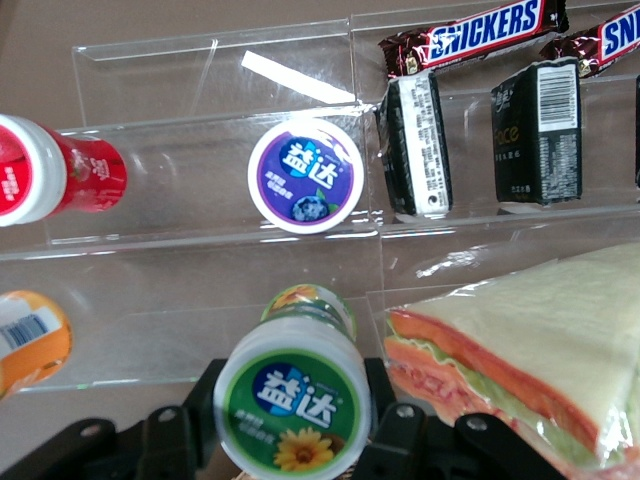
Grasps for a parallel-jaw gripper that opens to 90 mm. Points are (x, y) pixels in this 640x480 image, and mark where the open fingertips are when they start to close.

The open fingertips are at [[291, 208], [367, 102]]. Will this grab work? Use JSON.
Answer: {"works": false, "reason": "finger_hits_object"}

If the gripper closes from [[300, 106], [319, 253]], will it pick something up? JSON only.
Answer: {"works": true}

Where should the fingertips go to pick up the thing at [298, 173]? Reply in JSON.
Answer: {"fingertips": [[267, 234], [356, 124]]}

